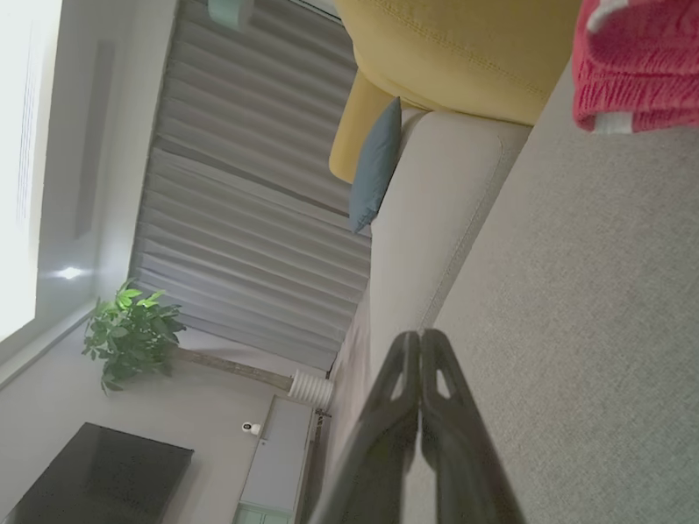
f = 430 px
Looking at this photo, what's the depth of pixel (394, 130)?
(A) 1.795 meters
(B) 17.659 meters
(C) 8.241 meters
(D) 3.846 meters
A
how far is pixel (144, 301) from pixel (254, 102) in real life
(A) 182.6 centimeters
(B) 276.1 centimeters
A
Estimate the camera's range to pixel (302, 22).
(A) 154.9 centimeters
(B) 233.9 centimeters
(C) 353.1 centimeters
C
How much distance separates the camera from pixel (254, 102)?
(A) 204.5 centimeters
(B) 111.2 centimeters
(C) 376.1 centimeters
C
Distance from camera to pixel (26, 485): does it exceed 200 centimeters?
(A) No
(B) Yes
B
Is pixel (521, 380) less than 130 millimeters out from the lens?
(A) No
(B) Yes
A
